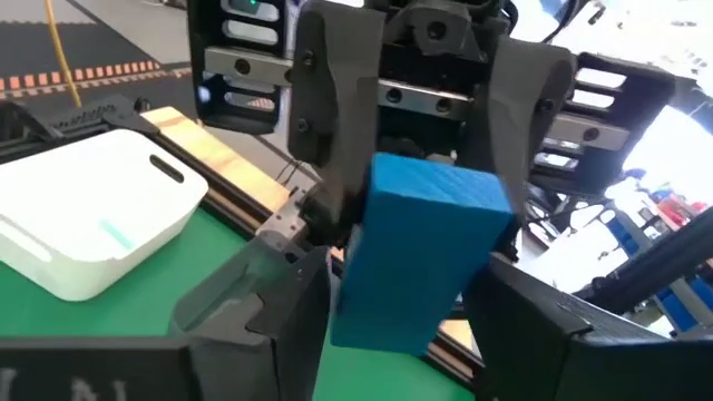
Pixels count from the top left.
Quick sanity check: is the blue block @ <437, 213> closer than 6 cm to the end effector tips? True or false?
True
